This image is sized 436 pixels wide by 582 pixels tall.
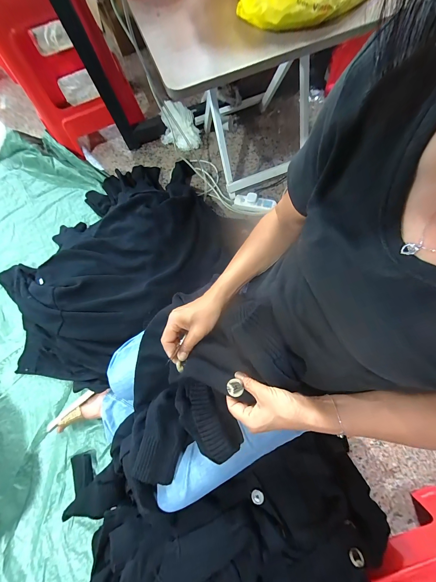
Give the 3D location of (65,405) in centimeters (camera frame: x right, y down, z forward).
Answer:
(-50.3, 37.7, 76.3)

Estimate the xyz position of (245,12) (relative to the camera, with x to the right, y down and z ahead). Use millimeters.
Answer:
(51, -515, 429)

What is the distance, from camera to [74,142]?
3.321 feet

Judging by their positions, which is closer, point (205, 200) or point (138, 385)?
point (138, 385)

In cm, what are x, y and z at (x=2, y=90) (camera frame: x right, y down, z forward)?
(-108.4, -100.6, 116.6)

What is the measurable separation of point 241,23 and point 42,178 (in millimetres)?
991

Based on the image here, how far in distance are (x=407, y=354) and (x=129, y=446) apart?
54.6 cm

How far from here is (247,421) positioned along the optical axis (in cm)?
34.0

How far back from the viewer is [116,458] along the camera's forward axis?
1.885 ft

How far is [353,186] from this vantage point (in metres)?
0.222

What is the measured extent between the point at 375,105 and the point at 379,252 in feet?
0.386

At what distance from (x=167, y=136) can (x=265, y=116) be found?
1.447ft

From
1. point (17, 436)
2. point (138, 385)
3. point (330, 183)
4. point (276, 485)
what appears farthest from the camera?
point (17, 436)

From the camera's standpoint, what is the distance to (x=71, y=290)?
2.296ft

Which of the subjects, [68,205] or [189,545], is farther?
[68,205]

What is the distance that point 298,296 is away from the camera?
1.121 feet

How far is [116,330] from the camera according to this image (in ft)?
2.396

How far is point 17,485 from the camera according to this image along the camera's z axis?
70.5 centimetres

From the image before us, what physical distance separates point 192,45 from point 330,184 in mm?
470

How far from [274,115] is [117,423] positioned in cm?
132.8

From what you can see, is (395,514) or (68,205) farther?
(68,205)

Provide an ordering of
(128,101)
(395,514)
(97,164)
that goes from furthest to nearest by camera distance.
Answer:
(97,164)
(128,101)
(395,514)

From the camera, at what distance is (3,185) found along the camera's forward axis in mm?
1009
